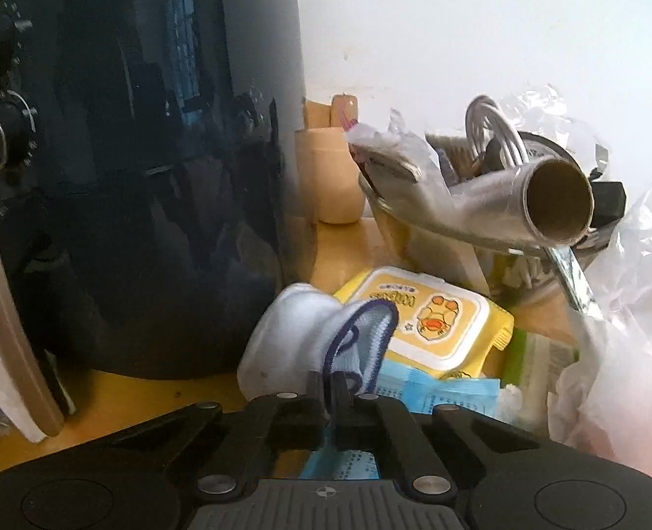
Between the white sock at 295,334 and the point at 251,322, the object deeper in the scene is the point at 251,322.
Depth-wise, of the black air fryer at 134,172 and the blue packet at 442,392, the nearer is the black air fryer.
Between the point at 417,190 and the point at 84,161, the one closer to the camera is the point at 84,161.
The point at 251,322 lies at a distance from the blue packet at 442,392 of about 12.6 centimetres.
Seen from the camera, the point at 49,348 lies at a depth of 22.3 centimetres.
